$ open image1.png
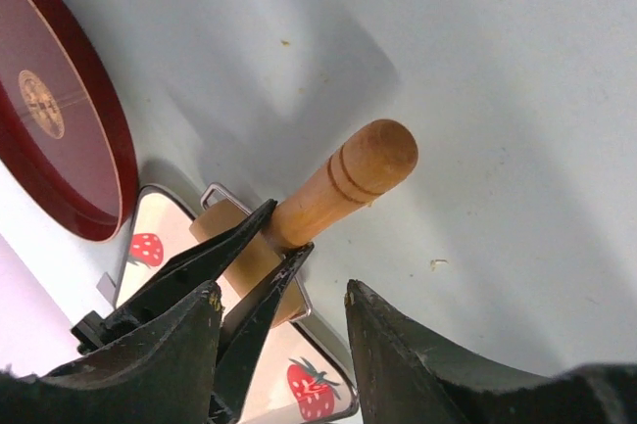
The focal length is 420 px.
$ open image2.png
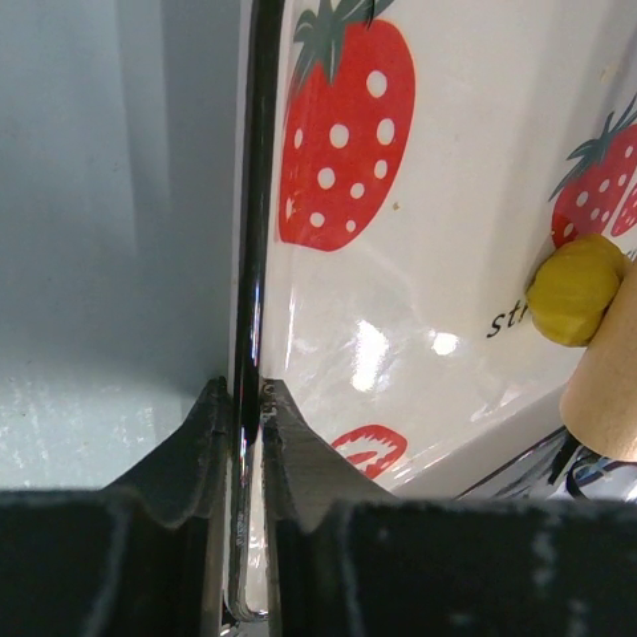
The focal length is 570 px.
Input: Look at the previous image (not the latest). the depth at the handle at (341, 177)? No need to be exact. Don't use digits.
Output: eighteen centimetres
